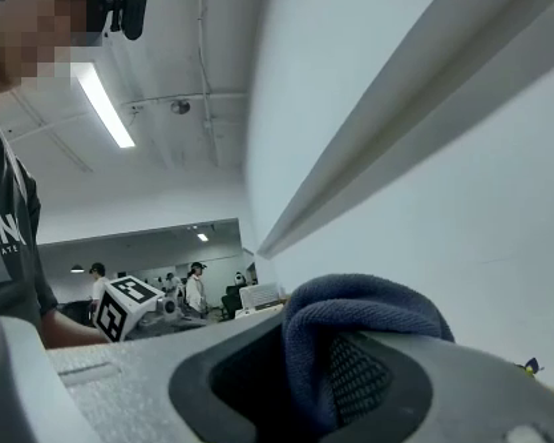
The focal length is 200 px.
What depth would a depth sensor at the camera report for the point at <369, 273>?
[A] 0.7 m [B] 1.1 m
[A] 0.7 m
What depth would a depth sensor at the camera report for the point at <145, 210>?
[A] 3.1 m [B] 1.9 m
[A] 3.1 m
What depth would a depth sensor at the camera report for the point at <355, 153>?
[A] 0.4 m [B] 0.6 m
[B] 0.6 m
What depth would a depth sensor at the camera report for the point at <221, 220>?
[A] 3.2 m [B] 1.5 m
[A] 3.2 m
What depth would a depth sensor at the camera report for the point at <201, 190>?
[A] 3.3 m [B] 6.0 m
[A] 3.3 m
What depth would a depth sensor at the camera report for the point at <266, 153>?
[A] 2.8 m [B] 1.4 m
[B] 1.4 m
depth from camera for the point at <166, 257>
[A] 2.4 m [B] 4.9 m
[B] 4.9 m
